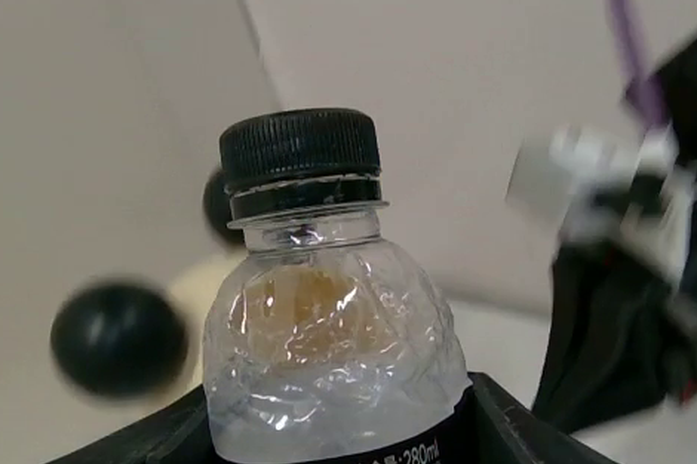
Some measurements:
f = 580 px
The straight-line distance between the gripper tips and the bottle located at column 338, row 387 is 2 inches.
